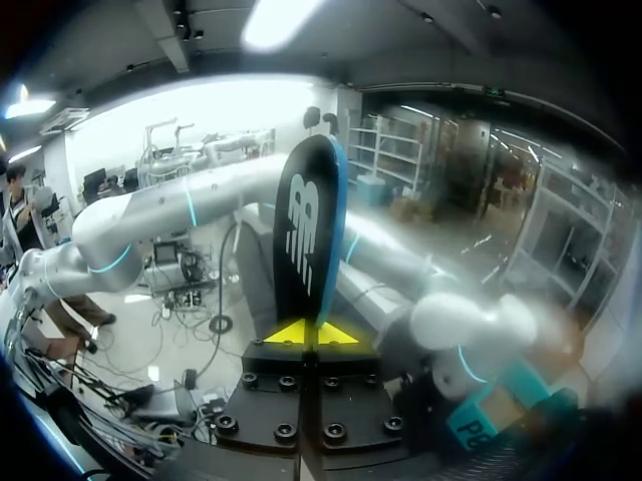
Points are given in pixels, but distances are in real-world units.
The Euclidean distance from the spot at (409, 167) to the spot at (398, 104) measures 6.3ft.
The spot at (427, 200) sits 11.0ft from the camera.
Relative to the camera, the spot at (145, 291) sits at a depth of 5.5ft.
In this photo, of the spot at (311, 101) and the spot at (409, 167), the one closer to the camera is the spot at (409, 167).
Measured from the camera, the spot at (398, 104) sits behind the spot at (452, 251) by 4.2ft.
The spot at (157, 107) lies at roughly 8.5ft from the camera.
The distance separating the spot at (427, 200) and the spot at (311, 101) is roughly 10.9ft.
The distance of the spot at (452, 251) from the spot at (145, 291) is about 13.2ft.
